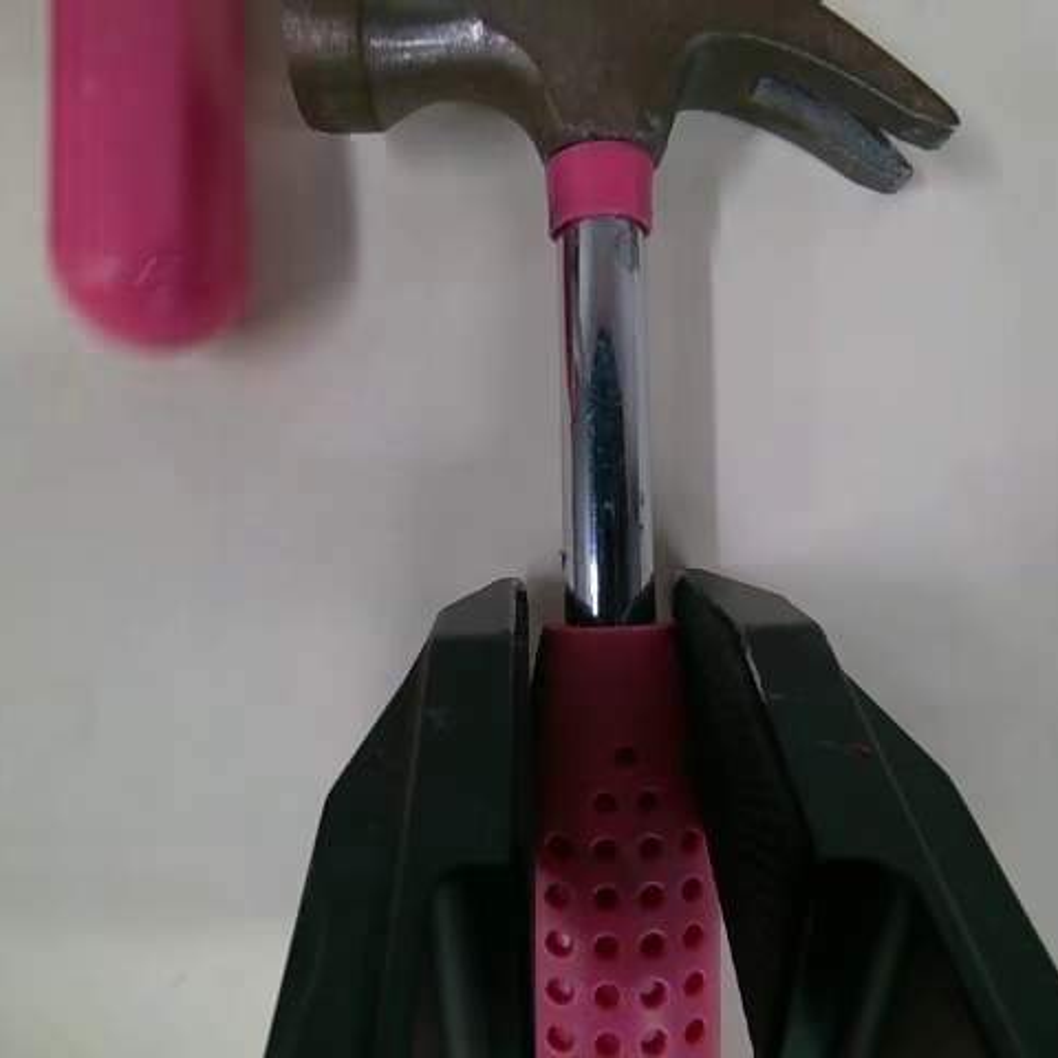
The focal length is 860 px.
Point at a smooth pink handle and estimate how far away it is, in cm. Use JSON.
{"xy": [146, 71], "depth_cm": 9.0}
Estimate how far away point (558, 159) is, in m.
0.086
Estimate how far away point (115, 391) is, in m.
0.107
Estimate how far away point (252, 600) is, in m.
0.104
